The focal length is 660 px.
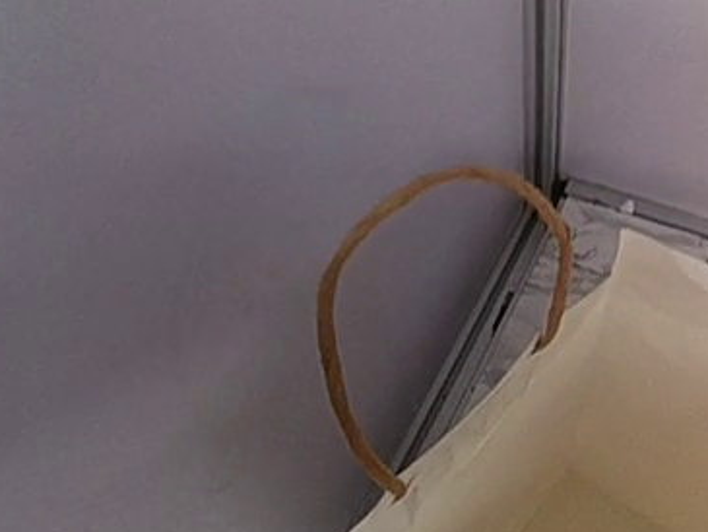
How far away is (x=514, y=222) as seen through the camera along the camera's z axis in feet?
2.06

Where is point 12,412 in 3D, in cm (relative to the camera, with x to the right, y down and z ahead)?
(-12.2, 4.8, 20.7)

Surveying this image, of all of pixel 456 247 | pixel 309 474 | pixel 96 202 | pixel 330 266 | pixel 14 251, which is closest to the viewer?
pixel 14 251

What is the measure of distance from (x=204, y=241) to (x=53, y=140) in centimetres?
9.4

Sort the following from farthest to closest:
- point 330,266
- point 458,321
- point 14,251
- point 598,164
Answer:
point 598,164
point 458,321
point 330,266
point 14,251

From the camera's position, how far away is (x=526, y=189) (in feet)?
1.97

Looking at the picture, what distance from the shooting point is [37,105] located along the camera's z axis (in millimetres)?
189

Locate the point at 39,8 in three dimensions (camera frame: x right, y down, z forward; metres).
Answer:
(-0.098, -0.079, 0.177)

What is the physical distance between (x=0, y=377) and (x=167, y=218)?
0.297ft

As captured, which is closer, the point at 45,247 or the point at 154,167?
the point at 45,247

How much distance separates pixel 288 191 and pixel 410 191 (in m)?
0.13

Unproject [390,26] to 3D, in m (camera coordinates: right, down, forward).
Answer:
(0.018, -0.137, 0.358)

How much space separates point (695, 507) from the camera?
350mm

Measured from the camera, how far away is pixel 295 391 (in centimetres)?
37.4

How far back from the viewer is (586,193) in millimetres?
633

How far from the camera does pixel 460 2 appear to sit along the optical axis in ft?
1.39

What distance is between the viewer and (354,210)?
1.252 ft

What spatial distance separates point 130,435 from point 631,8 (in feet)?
1.58

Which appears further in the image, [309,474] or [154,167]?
[309,474]

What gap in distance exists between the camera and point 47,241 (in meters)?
0.21

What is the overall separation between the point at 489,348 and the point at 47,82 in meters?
0.43

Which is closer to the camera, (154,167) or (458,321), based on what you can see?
(154,167)

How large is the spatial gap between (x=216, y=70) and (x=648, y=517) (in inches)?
15.56
